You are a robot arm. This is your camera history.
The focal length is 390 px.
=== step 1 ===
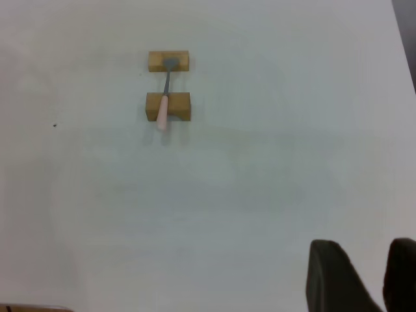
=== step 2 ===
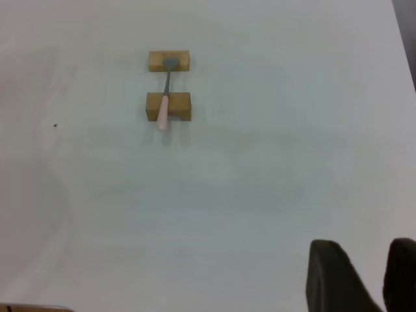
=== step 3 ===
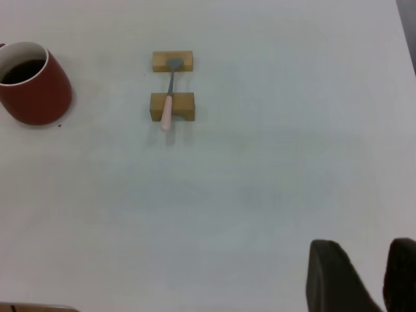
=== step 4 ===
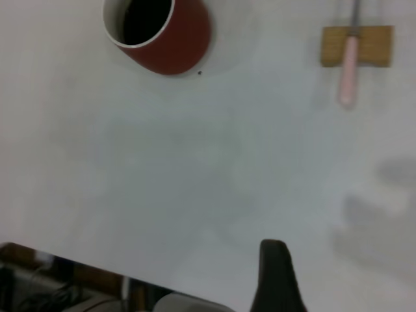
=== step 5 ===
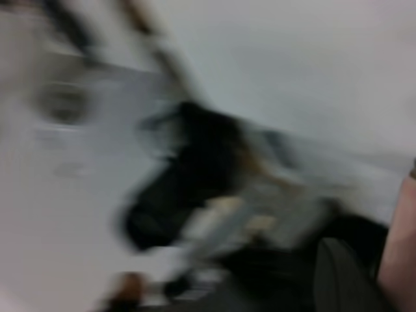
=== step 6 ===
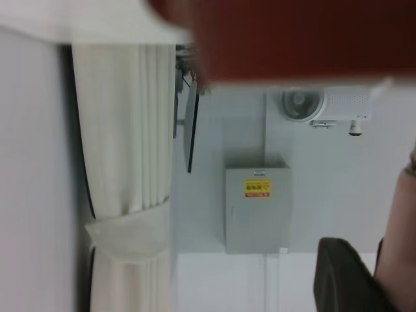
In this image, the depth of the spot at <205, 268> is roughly 341.4 centimeters.
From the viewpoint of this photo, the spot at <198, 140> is 329.3 centimeters away.
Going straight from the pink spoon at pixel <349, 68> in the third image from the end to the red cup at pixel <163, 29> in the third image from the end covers 16.9 centimeters.
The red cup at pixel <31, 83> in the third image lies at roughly 49.5 centimeters from the camera.
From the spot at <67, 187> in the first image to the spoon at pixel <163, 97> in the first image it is 17.1 centimeters.
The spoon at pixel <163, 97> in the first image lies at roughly 53.6 centimeters from the camera.
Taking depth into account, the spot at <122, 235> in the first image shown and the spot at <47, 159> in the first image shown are 15.1 centimeters apart.
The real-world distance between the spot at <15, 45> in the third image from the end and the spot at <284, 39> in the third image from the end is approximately 37.2 centimeters.
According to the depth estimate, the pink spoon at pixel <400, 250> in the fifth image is 11.4 centimeters from the camera.
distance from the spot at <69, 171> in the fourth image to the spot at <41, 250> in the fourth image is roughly 11.1 centimeters
